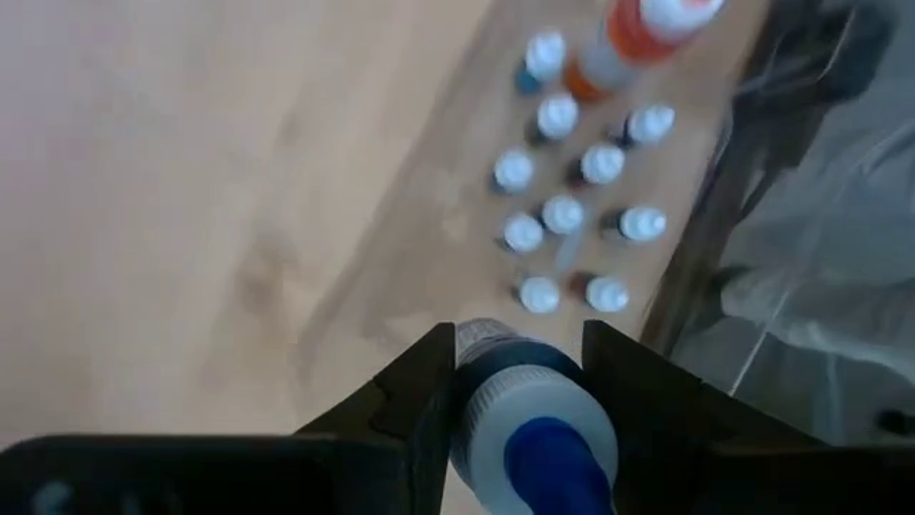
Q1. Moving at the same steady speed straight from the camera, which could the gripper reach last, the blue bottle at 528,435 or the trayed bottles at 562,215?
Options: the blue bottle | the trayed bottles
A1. the trayed bottles

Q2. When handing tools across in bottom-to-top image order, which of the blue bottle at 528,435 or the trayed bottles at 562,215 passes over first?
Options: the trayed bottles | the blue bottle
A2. the blue bottle

